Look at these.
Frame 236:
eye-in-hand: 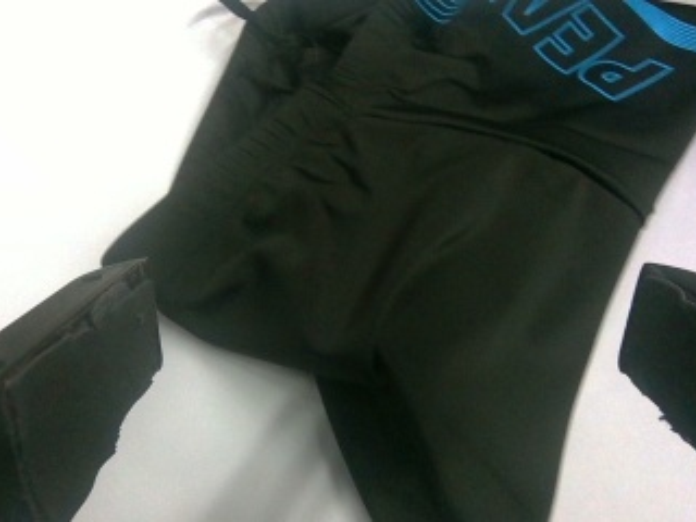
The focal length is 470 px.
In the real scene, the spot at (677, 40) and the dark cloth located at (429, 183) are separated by 166 mm, point to point.
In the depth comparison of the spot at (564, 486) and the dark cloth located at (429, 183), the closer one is the spot at (564, 486).
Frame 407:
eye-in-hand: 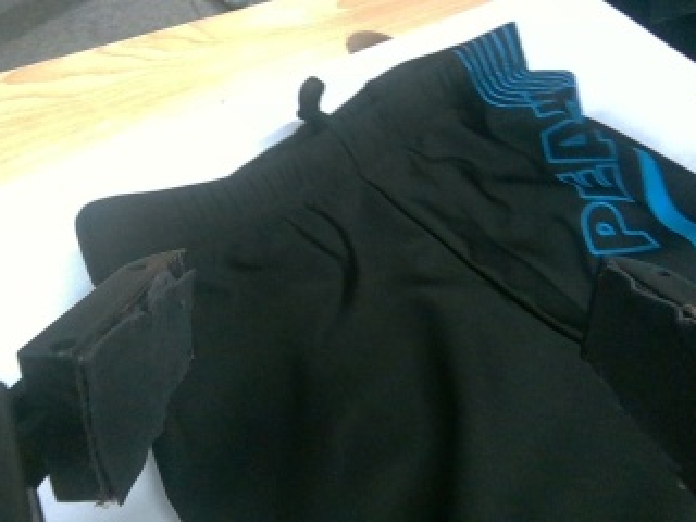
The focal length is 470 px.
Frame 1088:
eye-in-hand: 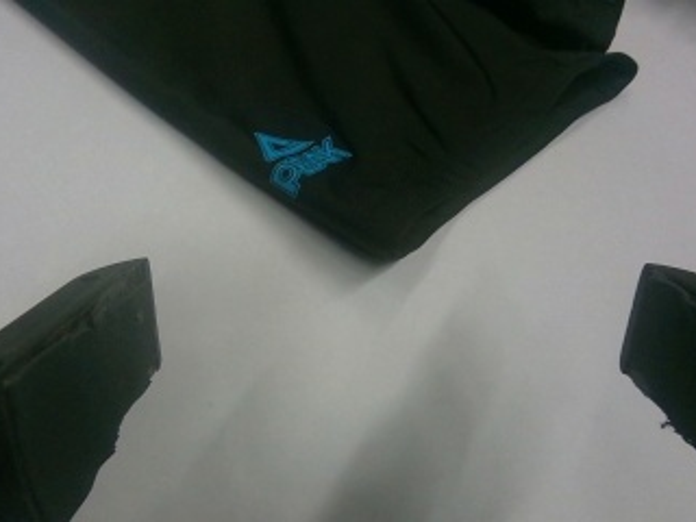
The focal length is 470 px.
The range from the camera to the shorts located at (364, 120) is 185 mm.
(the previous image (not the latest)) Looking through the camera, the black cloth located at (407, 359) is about 198 mm away.
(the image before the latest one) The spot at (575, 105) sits 315 mm from the camera.
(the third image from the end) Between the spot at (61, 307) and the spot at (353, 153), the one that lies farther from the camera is the spot at (353, 153).
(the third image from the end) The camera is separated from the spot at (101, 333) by 70 mm.
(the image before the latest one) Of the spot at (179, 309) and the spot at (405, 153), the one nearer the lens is the spot at (179, 309).
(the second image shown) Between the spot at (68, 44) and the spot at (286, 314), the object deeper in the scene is the spot at (68, 44).
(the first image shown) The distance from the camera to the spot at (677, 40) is 257 mm.
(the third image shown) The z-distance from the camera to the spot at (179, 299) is 138 mm.
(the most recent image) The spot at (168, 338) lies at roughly 131 mm from the camera.
